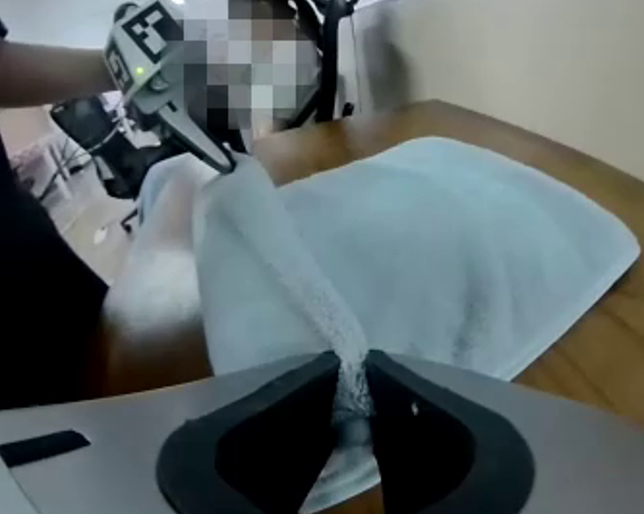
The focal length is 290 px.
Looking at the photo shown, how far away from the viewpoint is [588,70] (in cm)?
23.6

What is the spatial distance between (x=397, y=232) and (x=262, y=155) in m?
0.339

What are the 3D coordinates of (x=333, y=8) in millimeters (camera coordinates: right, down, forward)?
(15, -558, 518)

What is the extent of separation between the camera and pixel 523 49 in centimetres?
31.9

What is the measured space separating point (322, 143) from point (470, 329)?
404 millimetres

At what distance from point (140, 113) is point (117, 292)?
0.181 meters

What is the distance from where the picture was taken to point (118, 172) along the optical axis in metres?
1.466

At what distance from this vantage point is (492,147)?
13.85 inches

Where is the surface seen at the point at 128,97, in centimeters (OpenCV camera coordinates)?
(-20.6, -15.7, 24.9)

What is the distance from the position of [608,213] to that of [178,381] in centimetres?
36.4

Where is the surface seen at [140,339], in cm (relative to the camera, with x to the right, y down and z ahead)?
(-14.1, 6.7, 21.1)

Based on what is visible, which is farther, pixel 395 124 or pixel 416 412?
pixel 395 124

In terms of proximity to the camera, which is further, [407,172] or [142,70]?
[407,172]

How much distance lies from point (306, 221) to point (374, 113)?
1.404 ft

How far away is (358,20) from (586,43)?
2.914 ft

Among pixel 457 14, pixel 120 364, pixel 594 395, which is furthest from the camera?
pixel 457 14

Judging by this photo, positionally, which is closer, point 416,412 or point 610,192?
point 416,412

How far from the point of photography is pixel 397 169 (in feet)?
1.093

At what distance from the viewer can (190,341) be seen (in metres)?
0.202

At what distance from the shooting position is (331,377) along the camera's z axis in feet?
0.338

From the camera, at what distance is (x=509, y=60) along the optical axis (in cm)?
35.4

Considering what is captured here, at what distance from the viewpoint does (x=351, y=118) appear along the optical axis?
0.567 metres

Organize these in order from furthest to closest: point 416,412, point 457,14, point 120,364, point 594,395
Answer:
point 457,14 > point 120,364 > point 594,395 > point 416,412
